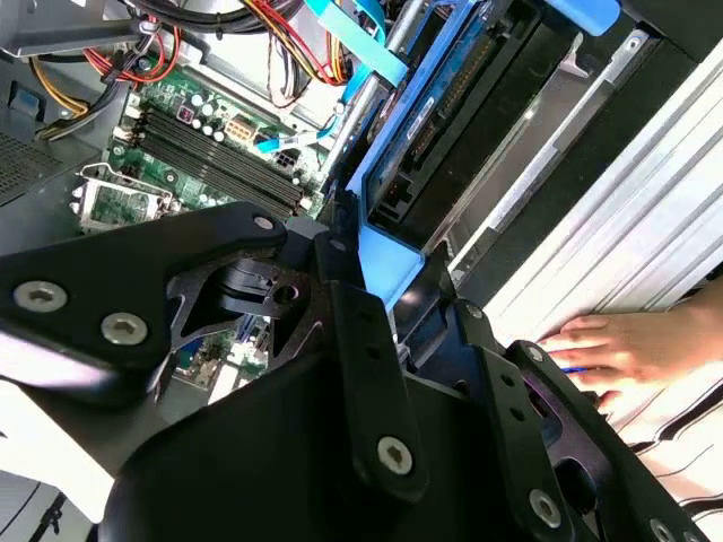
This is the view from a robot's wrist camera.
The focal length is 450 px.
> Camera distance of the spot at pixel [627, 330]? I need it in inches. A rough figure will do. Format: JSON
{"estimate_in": 16}
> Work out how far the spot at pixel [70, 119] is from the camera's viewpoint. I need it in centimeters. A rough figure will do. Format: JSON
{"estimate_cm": 32}
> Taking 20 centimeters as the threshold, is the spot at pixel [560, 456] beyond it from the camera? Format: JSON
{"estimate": false}
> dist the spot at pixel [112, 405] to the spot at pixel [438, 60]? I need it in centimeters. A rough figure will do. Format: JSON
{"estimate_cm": 13}
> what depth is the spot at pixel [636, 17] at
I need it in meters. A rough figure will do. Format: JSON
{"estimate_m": 0.16}
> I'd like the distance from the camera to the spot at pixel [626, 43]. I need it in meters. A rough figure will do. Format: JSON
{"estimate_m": 0.17}
